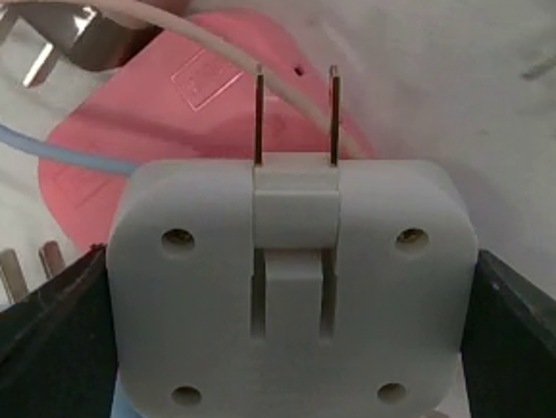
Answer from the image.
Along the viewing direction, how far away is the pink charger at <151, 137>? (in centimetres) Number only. 15.9
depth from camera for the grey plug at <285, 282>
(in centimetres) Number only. 13.0
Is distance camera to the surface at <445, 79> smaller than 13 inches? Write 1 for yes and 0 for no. 1
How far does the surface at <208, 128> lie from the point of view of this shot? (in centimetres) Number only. 15.4
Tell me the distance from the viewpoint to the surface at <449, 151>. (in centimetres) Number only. 15.5
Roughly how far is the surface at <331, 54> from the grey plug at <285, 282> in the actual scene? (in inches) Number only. 2.1
